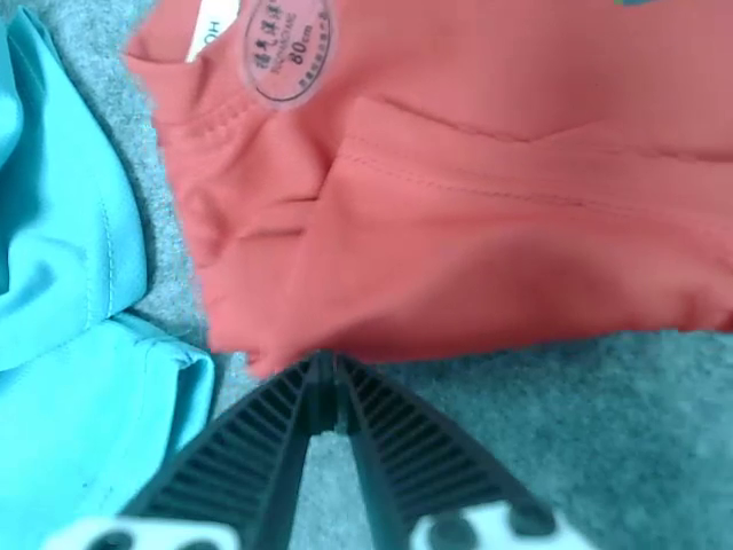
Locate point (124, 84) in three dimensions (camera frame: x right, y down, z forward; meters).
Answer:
(-0.080, -0.063, 0.171)

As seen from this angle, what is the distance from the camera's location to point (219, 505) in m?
0.08

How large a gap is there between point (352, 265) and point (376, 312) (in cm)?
1.5

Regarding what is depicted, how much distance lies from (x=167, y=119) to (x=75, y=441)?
0.314ft

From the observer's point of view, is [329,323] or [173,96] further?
[173,96]

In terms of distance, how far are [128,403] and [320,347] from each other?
56 millimetres

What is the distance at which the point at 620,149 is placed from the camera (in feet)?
0.44

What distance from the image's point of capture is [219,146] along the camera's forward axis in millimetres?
149

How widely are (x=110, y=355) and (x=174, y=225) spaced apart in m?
0.04

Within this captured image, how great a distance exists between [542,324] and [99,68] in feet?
0.53

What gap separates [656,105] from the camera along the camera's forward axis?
0.13 m

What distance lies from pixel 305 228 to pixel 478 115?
5.7 cm

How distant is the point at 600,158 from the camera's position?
0.442 feet

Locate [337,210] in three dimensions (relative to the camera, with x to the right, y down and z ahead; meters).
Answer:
(-0.008, -0.018, 0.142)

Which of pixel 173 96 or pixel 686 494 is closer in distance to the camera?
pixel 686 494

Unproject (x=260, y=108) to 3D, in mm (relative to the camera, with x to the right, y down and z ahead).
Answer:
(-30, -48, 150)

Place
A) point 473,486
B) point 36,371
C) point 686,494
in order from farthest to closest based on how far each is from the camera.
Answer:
point 36,371 > point 686,494 > point 473,486

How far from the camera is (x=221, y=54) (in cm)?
15.6

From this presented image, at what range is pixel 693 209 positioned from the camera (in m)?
0.13

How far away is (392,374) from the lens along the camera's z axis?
0.464 feet

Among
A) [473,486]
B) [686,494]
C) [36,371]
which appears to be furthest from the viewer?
[36,371]

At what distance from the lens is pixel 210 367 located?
0.15 metres
